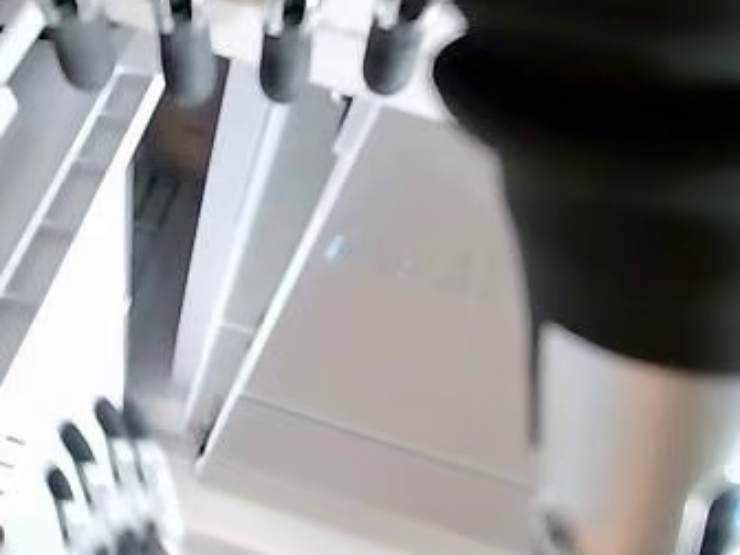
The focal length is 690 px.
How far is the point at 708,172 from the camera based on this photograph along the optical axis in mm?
57

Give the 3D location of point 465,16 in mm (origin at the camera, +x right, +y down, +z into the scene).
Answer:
(8, -24, 66)

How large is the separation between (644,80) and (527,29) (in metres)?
0.010

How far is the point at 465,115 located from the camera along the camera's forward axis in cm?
7.0

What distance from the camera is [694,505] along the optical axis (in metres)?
0.082

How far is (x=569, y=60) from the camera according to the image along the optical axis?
0.061 meters

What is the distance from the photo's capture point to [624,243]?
6.5 centimetres

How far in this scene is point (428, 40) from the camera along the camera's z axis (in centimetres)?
16.2

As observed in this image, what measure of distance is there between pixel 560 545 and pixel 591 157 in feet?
0.195

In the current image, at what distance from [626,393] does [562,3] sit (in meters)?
0.039

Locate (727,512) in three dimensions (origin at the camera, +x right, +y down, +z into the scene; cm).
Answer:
(3.9, 2.6, 8.3)

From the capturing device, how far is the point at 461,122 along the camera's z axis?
2.80 inches

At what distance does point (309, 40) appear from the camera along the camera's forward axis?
6.23 inches

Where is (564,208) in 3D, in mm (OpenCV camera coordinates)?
(17, -6, 66)

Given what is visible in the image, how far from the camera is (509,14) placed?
0.061m
